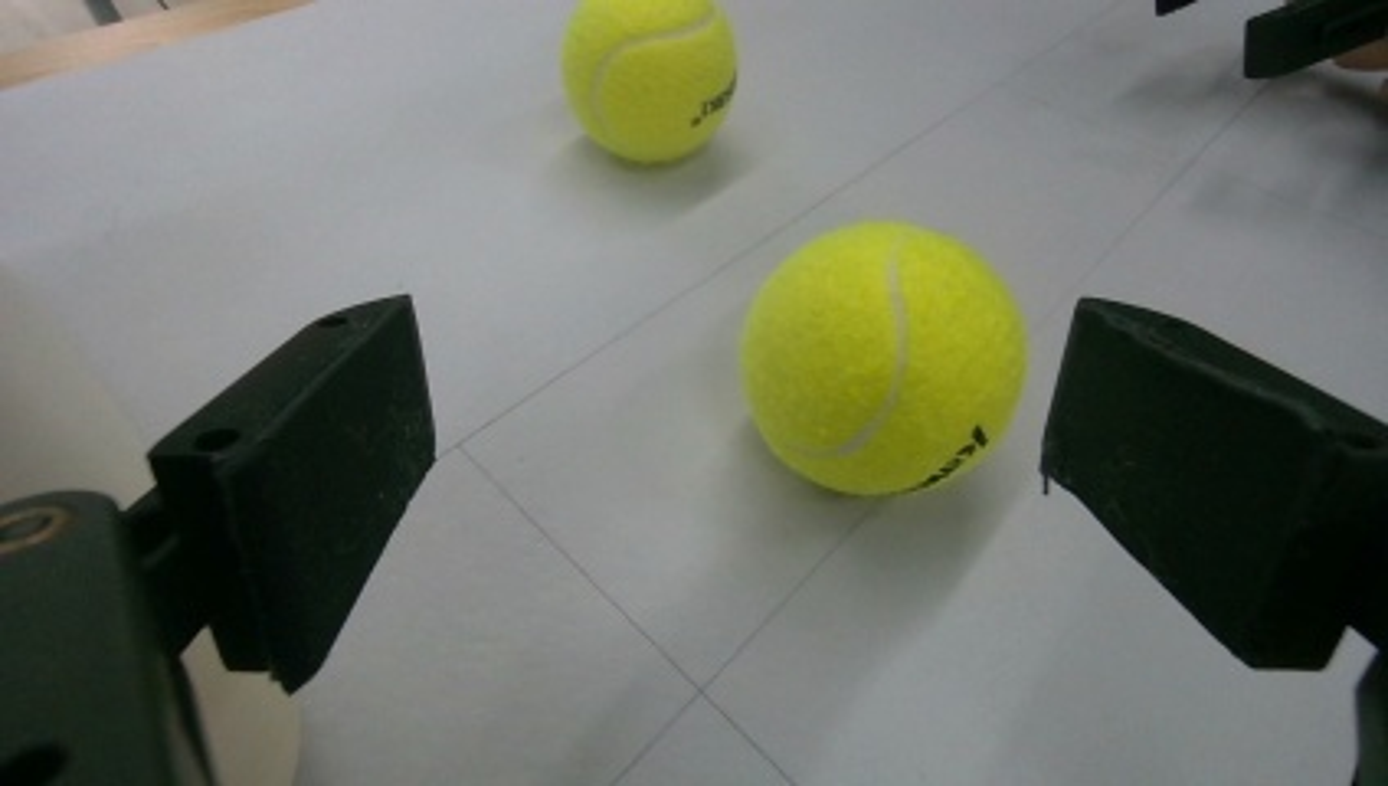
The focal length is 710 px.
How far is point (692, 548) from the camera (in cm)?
17.6
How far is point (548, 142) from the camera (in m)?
0.293
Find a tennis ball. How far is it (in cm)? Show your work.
Location: (885, 332)
Opposite edges: (741, 358), (1022, 358)
Apparent size = 1022 - 741 = 281 px
Physical size ≈ 6.2 cm
Depth = focal length · physical size / apparent size = 710 · 6.2 / 281 = 15.7 cm
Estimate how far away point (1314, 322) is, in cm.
24.1
